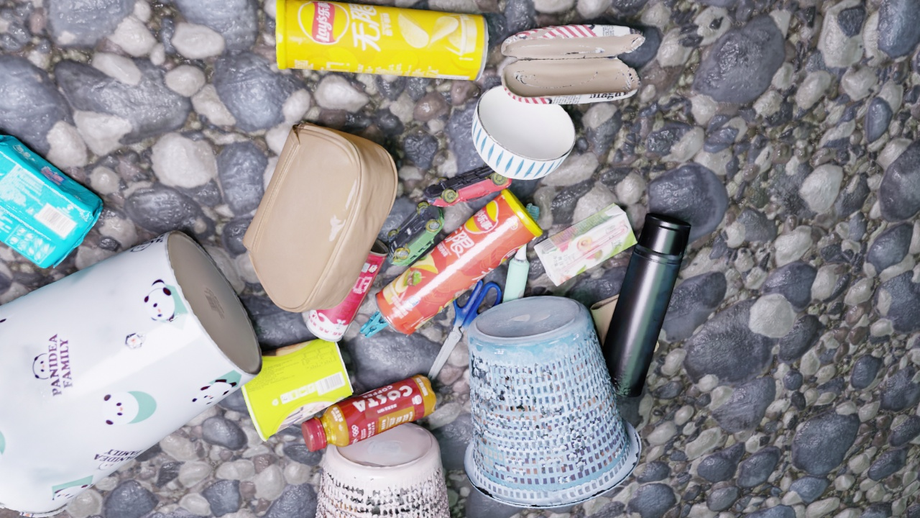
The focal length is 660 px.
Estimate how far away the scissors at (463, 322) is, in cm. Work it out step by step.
Opposite edges: (501, 289), (427, 375)
Actual span across the line of sight ≈ 15.5 cm
Apparent span = √((501 - 427)² + (375 - 289)²) = 113 px
Distance from the camera = focal length × actual span / apparent span = 660 × 15.5 / 113 = 90.5 cm
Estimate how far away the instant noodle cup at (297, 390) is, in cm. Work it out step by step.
Opposite edges: (246, 407), (342, 359)
Actual span across the line of sight ≈ 13.6 cm
Apparent span = √((342 - 246)² + (407 - 359)²) = 107 px
Distance from the camera = focal length × actual span / apparent span = 660 × 13.6 / 107 = 83.9 cm
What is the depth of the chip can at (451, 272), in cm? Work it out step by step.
Opposite edges: (368, 337), (526, 207)
Actual span across the line of sight ≈ 25.2 cm
Apparent span = √((526 - 368)² + (337 - 207)²) = 205 px
Distance from the camera = focal length × actual span / apparent span = 660 × 25.2 / 205 = 81.1 cm
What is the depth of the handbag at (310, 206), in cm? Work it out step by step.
Opposite edges: (355, 135), (280, 308)
Actual span across the line of sight ≈ 20.9 cm
Apparent span = √((355 - 280)² + (308 - 135)²) = 189 px
Distance from the camera = focal length × actual span / apparent span = 660 × 20.9 / 189 = 73.0 cm
